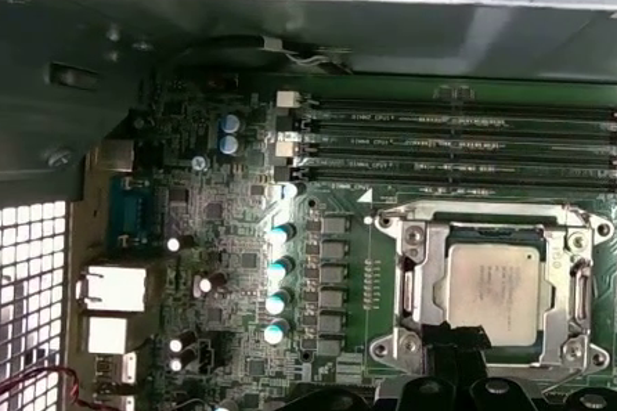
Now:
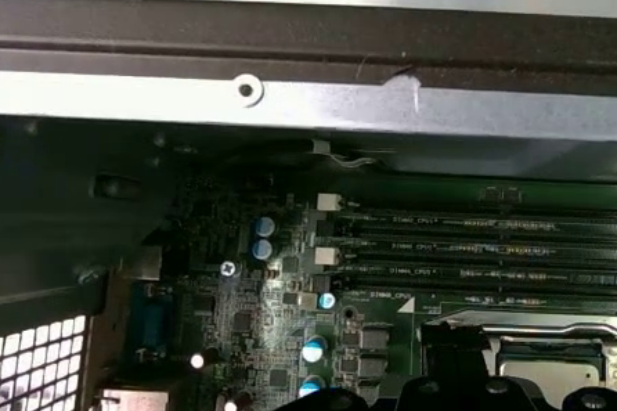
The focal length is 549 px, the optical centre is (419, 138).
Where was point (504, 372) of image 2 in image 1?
[452, 254]
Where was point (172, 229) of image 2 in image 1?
[145, 127]
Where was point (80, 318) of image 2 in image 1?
[60, 203]
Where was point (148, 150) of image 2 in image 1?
[104, 44]
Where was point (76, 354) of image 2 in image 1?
[60, 235]
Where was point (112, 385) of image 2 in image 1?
[96, 263]
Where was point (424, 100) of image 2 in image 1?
out of view
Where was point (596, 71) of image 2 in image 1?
out of view
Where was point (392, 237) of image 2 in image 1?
[350, 133]
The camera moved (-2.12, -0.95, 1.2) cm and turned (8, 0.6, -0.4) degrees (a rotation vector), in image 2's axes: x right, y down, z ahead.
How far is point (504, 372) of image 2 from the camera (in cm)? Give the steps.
Same point in image 1: (452, 254)
Lens distortion: small
Corrected for the turn = (452, 254) rotated by (-8, -0.6, 0.4) degrees = (446, 337)
Parallax in x = 446 - 504 = -58 px
Pixels from centre = 446 - 419 = 27 px
Depth = (focal length × move right - pixels from centre × move ahead) / parallax = (549 × (-2.12) - 27 × 1.2) / (-58) = (-1163.88 - 32.4) / (-58) = -1196.28 / (-58) = 20.6 cm
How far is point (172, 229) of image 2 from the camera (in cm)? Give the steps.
Same point in image 1: (145, 127)
Lens distortion: small
Corrected for the turn = (145, 127) rotated by (-8, -0.6, 0.4) degrees = (136, 202)
Parallax in x = 136 - 172 = -36 px
Pixels from centre = 136 - 419 = -283 px
Depth = (focal length × move right - pixels from centre × move ahead) / parallax = (549 × (-2.12) - (-283) × 1.2) / (-36) = (-1163.88 - (-339.6)) / (-36) = -824.28 / (-36) = 22.9 cm
